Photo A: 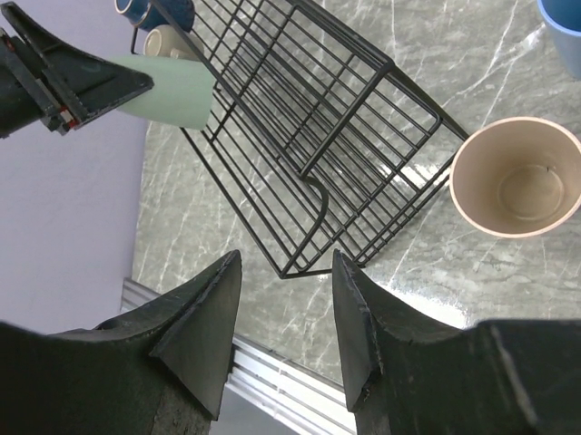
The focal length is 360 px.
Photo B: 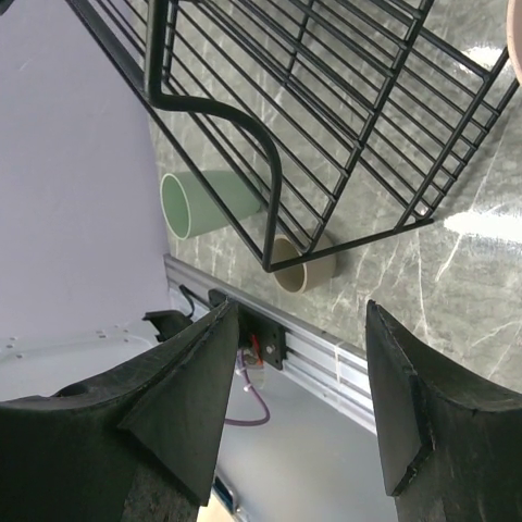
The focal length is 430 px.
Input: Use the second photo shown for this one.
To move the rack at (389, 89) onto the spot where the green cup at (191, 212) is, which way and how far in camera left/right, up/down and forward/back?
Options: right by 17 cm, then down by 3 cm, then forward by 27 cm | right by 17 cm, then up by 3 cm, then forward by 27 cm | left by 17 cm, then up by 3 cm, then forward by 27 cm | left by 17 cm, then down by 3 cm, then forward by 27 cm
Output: left by 17 cm, then down by 3 cm, then forward by 27 cm
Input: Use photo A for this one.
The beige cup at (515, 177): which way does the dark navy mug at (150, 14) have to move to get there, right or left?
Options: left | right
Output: right
